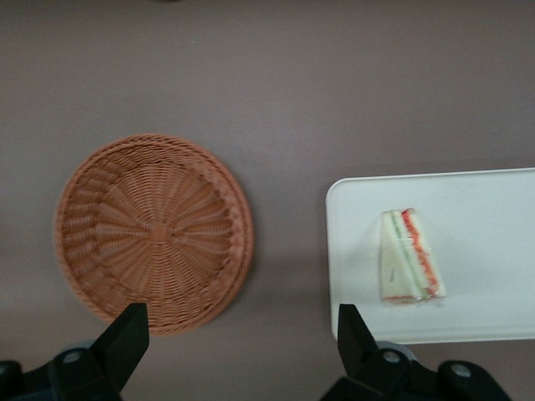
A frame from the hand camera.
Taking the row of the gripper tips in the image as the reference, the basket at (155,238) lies above it.
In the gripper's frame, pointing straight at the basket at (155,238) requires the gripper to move down.
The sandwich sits 50.2 centimeters from the camera.
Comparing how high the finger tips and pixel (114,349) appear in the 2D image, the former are higher.
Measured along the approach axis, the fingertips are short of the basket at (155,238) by 34.4 centimeters.
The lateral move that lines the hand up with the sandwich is 23.0 centimeters to the right.
